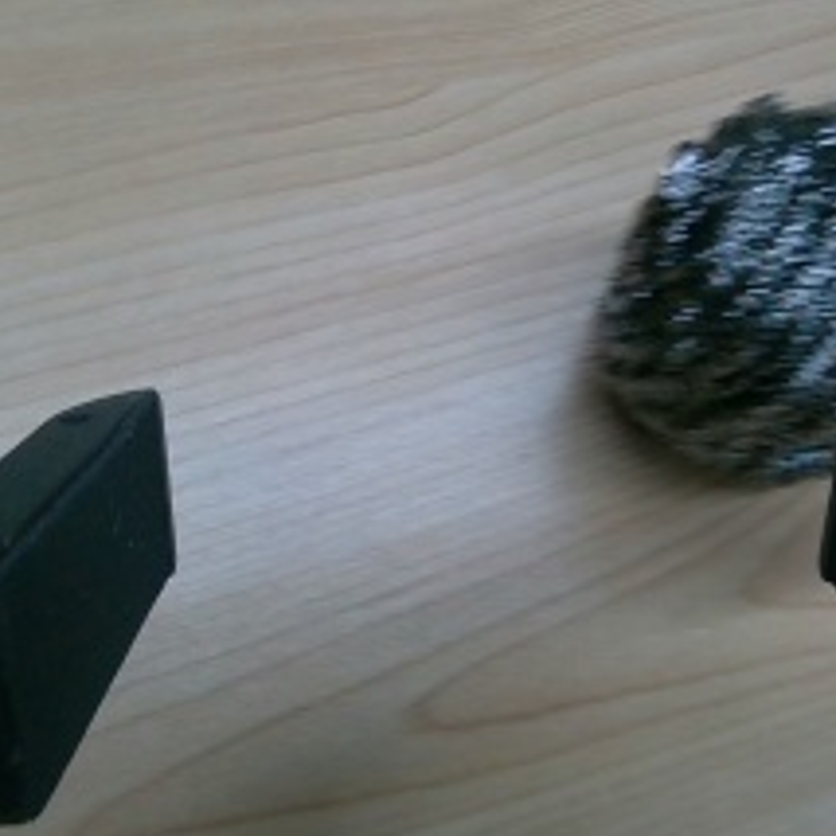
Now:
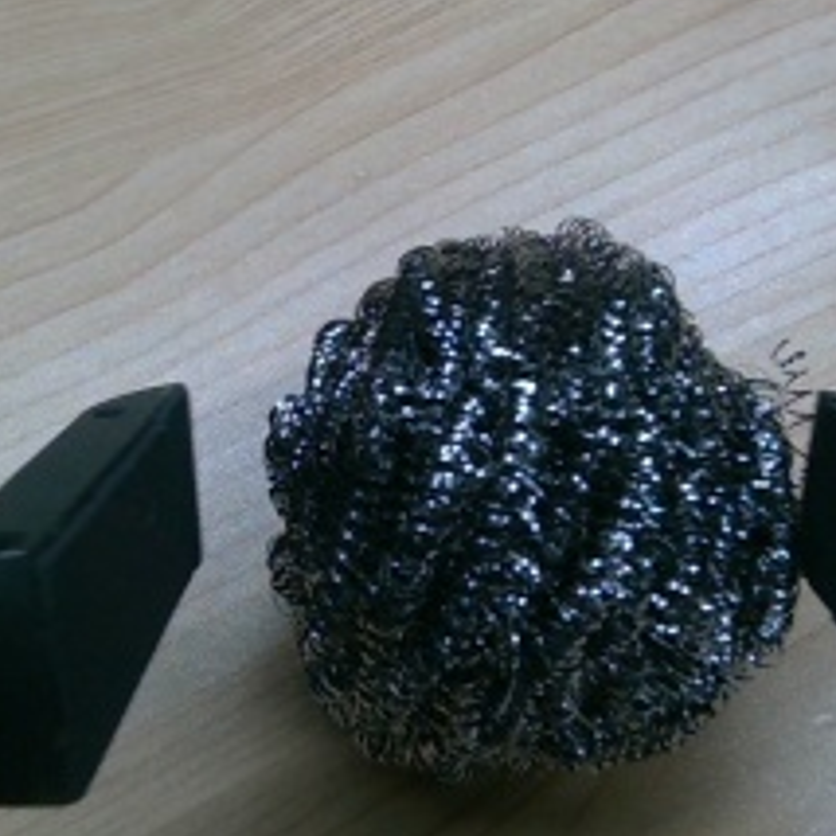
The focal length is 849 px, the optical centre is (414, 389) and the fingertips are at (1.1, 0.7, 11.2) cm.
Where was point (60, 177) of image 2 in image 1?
[380, 83]
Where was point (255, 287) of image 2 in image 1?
[533, 178]
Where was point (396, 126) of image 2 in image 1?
[639, 91]
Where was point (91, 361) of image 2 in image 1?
[406, 206]
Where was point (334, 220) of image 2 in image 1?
[592, 144]
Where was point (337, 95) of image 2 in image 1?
[594, 63]
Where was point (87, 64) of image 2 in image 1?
[402, 12]
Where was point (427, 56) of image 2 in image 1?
[660, 50]
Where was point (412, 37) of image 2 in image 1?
[648, 35]
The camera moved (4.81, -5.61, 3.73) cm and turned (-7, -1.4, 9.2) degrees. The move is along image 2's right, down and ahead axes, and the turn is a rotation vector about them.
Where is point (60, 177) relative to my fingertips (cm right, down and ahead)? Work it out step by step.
In image 1: (380, 83)
Lens distortion: small
With the camera's turn undone = (380, 83) rotated by (7, 1.4, -9.2) degrees = (340, -31)
Parallax in x = 340 - 60 = 280 px
Pixels from centre = 340 - 414 = -74 px
Depth = (focal length * move right - pixels from centre * move ahead) / parallax = (849 * 4.81 - (-74) * 3.73) / 280 = (4083.69 - (-276.02)) / 280 = 4359.71 / 280 = 15.6 cm
Right of the camera = (x - centre x) * depth / focal length = (60 - 414) * 15.6 / 849 = -6.5 cm
Down from the camera = (y - centre y) * depth / focal length = (177 - 389) * 15.6 / 849 = -3.9 cm
From the fingertips = (right, down, depth) - fingertips = (-6.5, -3.9, 15.6) - (1.1, 0.7, 11.2) = (-7.6, -4.6, 4.4) cm
Between the fingers? no
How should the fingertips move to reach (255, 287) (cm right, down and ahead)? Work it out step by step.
In image 1: (533, 178)
Lens distortion: small
With the camera's turn undone = (533, 178) rotated by (7, 1.4, -9.2) degrees = (514, 44)
Parallax in x = 514 - 255 = 259 px
Pixels from centre = 514 - 414 = 100 px
Depth = (focal length * move right - pixels from centre * move ahead) / parallax = (849 * 4.81 - 100 * 3.73) / 259 = (4083.69 - 373) / 259 = 3710.69 / 259 = 14.3 cm
Right of the camera = (x - centre x) * depth / focal length = (255 - 414) * 14.3 / 849 = -2.7 cm
Down from the camera = (y - centre y) * depth / focal length = (287 - 389) * 14.3 / 849 = -1.7 cm
From the fingertips = (right, down, depth) - fingertips = (-2.7, -1.7, 14.3) - (1.1, 0.7, 11.2) = (-3.8, -2.4, 3.1) cm
Between the fingers? no
